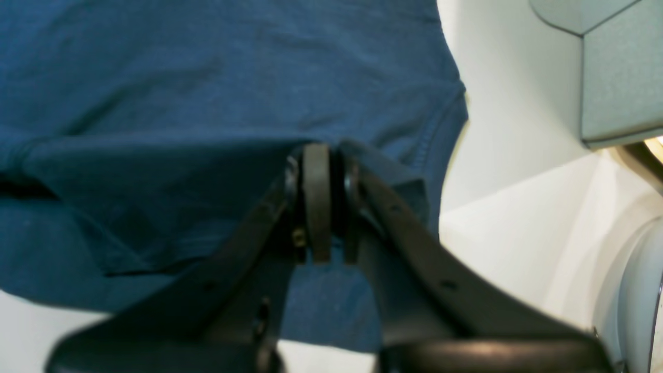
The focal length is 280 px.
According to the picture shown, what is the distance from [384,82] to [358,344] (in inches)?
7.89

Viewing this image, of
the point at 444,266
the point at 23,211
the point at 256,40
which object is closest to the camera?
the point at 444,266

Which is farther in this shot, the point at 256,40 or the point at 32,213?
the point at 256,40

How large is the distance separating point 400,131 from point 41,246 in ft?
0.80

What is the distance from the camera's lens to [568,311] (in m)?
0.23

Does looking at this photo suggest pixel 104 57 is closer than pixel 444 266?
No

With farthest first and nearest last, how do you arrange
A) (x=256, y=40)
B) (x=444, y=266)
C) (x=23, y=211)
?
(x=256, y=40) → (x=23, y=211) → (x=444, y=266)

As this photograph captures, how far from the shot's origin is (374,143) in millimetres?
219

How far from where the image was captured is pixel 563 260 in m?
0.24

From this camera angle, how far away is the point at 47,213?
16.3 cm

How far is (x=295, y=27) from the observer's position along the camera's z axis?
224 mm

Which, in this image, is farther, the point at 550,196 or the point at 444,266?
the point at 550,196

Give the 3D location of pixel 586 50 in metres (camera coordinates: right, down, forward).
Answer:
(0.241, -0.129, 0.264)

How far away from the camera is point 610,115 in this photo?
0.23 metres

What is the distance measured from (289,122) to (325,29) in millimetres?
84

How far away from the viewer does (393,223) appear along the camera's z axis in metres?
0.07

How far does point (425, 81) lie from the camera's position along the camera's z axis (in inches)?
9.34

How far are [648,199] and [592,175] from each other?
0.07 meters

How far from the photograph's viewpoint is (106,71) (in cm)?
18.9

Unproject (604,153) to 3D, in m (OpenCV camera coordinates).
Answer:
(0.253, -0.031, 0.259)

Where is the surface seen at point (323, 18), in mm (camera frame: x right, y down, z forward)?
(-7, -136, 230)

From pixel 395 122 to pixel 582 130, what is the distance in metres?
0.17

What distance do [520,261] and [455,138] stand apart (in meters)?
0.11
